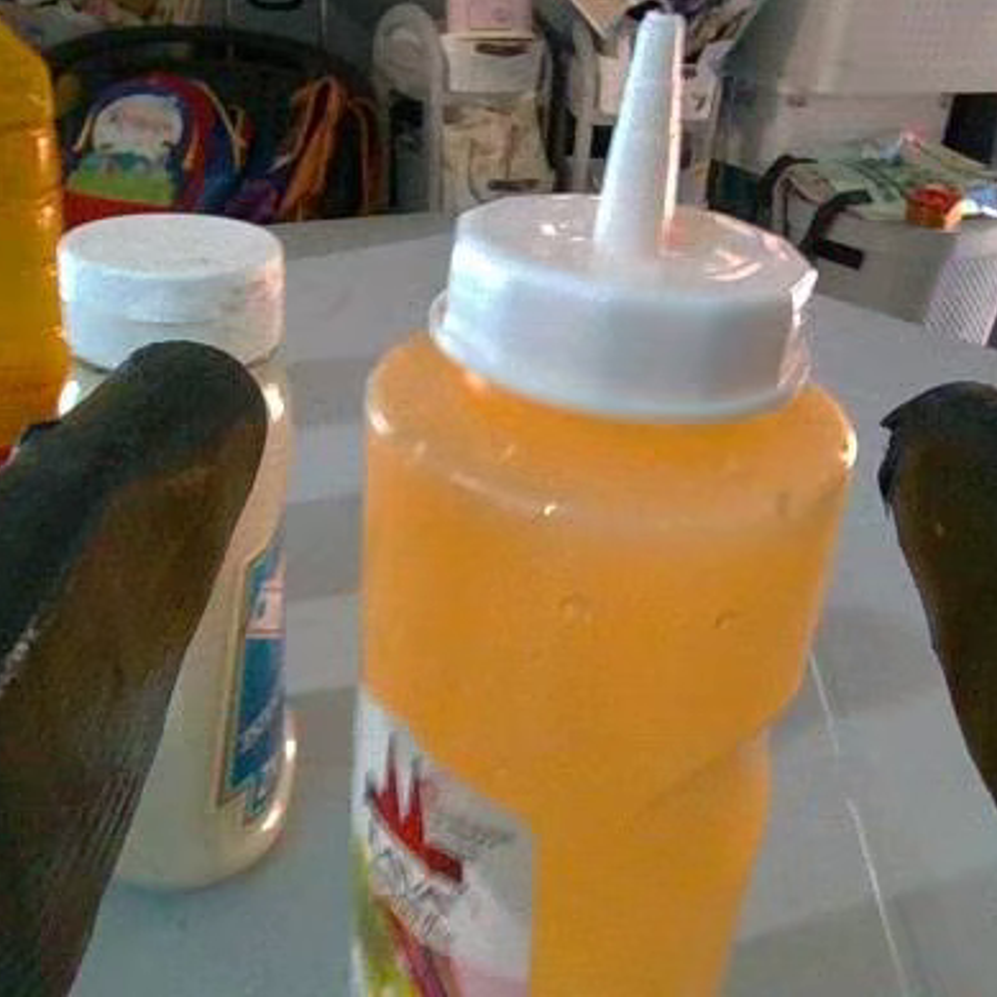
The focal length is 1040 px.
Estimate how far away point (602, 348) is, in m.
0.106
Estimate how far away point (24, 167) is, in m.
0.262
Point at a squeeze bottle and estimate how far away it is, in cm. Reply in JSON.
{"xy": [599, 617], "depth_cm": 11.0}
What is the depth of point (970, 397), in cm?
9.8
